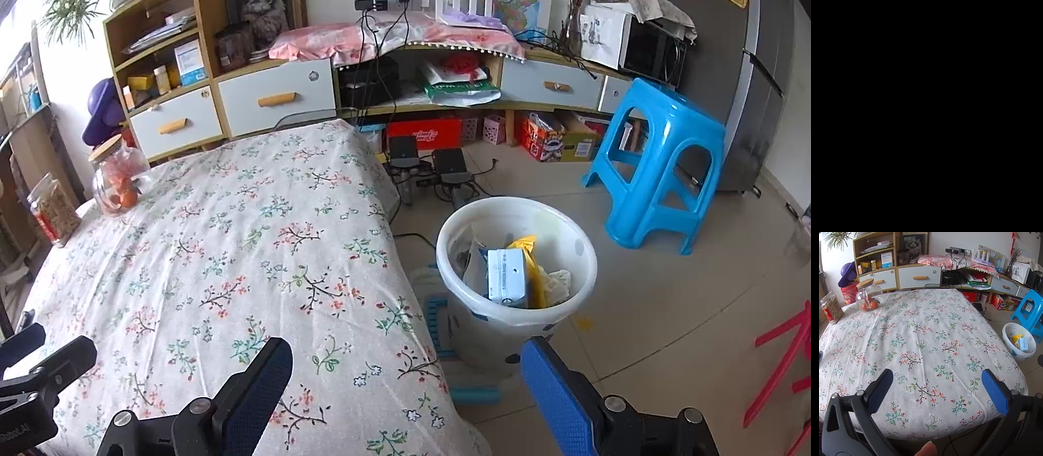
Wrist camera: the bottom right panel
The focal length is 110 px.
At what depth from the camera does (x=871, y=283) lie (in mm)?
340

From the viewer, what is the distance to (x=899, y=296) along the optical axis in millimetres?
473

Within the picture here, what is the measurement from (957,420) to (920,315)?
1.139ft

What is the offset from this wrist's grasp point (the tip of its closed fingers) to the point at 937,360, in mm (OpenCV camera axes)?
(8, 10, 128)

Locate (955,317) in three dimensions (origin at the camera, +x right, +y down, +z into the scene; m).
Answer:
(0.089, -0.096, 0.372)

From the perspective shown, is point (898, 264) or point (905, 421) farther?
point (898, 264)

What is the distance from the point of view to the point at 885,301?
0.441 m

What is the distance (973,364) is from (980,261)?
3.701ft

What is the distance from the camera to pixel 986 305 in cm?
108.5

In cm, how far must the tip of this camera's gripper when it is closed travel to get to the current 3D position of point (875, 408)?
8.7

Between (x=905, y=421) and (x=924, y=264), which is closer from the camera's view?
(x=905, y=421)

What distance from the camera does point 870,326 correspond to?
33.4cm

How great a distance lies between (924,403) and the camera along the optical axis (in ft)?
0.625

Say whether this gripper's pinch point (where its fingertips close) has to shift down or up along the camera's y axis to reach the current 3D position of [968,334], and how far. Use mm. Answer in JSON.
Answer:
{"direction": "up", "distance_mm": 59}

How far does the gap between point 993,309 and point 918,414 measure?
126.4cm

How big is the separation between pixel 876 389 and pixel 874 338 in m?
0.261

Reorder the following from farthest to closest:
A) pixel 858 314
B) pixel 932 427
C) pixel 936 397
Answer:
pixel 858 314 → pixel 936 397 → pixel 932 427

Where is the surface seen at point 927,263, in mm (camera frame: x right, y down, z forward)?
(-37, -674, 698)

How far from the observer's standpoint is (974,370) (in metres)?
0.237

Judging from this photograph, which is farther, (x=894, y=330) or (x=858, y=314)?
(x=858, y=314)

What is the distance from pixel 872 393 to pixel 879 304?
454 millimetres

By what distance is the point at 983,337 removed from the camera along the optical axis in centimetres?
31.0

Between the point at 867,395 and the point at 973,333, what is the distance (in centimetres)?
32.5

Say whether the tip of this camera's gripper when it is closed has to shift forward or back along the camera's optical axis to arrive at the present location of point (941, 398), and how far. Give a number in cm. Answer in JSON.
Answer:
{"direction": "forward", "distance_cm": 6.5}

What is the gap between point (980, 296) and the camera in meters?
1.120

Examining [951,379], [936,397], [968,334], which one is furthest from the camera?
[968,334]

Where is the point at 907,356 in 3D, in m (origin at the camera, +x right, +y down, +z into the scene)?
(-0.059, 0.032, 0.266)
